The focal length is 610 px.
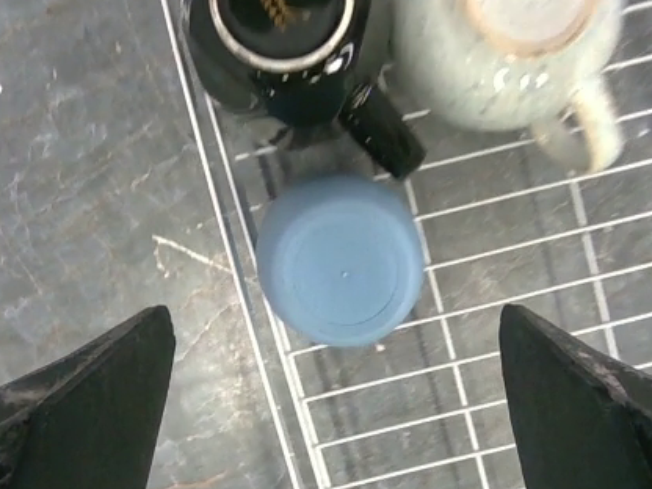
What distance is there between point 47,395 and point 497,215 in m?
0.30

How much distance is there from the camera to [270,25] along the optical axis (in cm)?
19.8

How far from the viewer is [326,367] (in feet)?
1.21

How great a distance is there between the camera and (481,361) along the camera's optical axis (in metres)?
0.37

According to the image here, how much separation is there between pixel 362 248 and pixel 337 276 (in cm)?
1.3

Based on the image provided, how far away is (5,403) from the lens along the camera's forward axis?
0.09 m

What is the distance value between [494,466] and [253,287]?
183 mm

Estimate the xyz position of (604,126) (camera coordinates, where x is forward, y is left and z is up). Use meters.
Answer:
(0.244, -0.113, 0.048)

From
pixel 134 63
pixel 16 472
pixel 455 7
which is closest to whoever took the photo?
pixel 16 472

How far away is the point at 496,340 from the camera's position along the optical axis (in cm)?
36.6

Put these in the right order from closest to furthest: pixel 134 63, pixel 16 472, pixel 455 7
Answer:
pixel 16 472 → pixel 455 7 → pixel 134 63

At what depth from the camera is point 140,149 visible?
0.36 metres

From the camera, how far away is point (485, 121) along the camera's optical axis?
24.8 centimetres

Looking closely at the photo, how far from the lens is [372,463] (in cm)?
37.2

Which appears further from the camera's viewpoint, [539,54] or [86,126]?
[86,126]

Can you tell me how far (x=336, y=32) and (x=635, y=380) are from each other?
142mm

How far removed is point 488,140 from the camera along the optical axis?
14.00 inches

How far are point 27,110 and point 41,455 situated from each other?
12.51 inches

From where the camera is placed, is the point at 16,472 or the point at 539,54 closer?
the point at 16,472

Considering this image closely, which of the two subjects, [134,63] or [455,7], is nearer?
[455,7]

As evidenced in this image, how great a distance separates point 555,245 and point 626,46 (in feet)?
0.41

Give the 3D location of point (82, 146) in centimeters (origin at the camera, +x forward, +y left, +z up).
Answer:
(35.6, 14.1, 5.7)

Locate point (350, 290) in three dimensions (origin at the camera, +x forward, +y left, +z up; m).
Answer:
(0.210, -0.008, -0.016)
